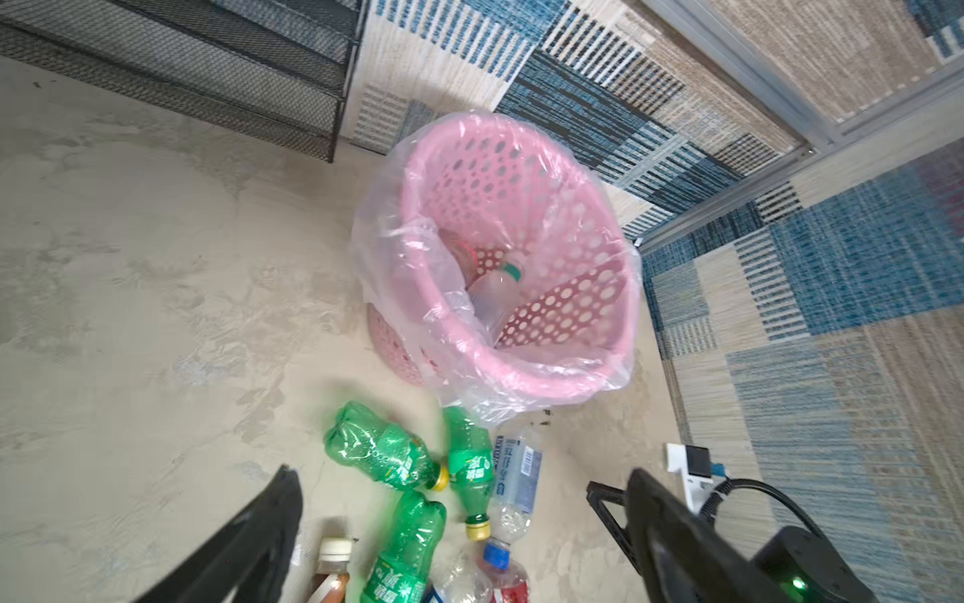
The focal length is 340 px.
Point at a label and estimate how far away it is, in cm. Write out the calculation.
Pixel: (470, 463)
Endpoints: (449, 465), (492, 465)
Apparent size = 492 - 449 = 43 px
Real size ≈ 5.5 cm
Distance from the camera = focal length × real size / apparent size = 340 × 5.5 / 43 = 43.5 cm
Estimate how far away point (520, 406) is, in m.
0.261
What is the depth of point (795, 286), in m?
0.613
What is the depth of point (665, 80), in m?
0.512
